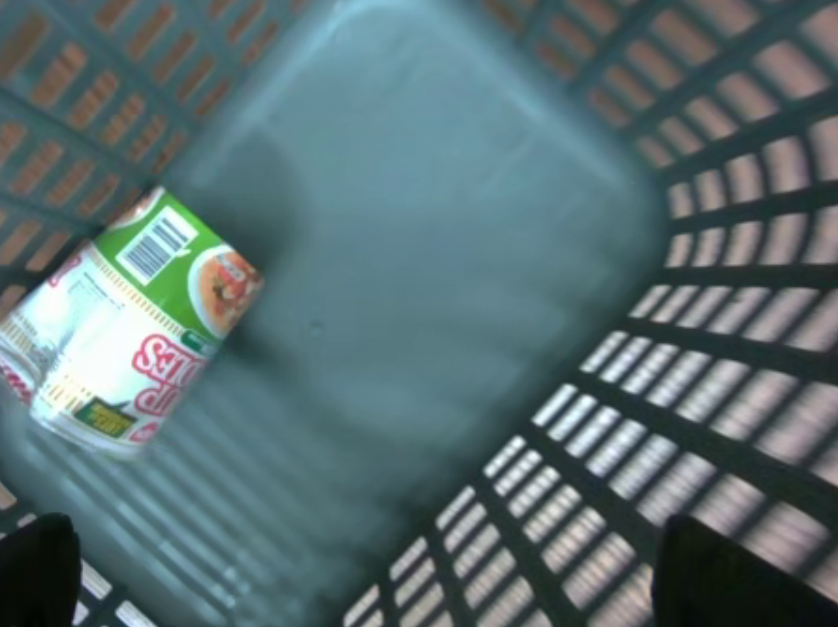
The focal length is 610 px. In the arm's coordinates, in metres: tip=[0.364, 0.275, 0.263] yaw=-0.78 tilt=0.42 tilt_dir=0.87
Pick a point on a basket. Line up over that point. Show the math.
Basket: pixel (583, 203)
Spot straight below the gripper: (371, 380)
Error right in the image ≈ 0.113 m
Error up in the image ≈ 0.096 m
Image right, in the arm's axes = (cos(yaw), sin(yaw)) = (cos(-0.78), sin(-0.78)) = (0.711, -0.703)
Image up, in the arm's axes = (-sin(yaw), cos(yaw)) = (0.703, 0.711)
Move = error right * image right + error up * image up = 0.113 * (0.711, -0.703) + 0.096 * (0.703, 0.711) = (0.148, -0.011) m
New position = tip + move = (0.364, 0.275) + (0.148, -0.011) = (0.512, 0.264) m
Distance to move = sqrt(0.148^2 + (-0.011)^2) = 0.148 m
Lined up already (within 0.02 m)? 0.148 >= 0.02, so no
